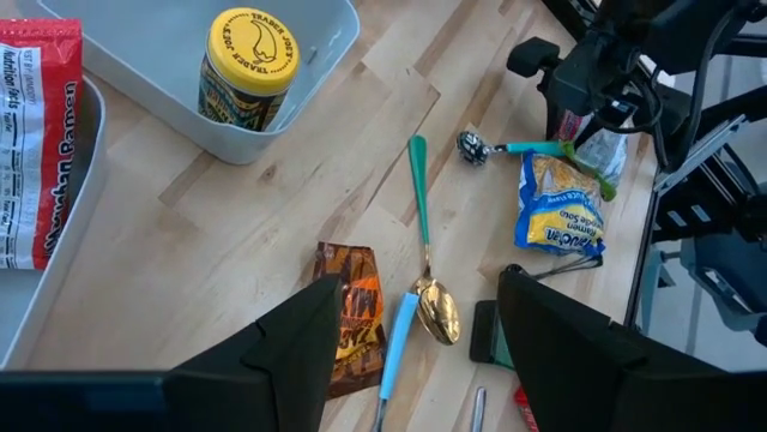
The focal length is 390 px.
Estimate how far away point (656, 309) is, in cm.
196.8
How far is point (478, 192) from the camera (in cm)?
42.0
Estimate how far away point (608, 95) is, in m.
0.364
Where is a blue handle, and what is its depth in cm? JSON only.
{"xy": [398, 337], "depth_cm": 32.5}
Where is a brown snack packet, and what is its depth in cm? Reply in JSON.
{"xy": [348, 262], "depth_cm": 29.1}
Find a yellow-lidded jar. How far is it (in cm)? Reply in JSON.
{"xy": [248, 71], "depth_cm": 20.7}
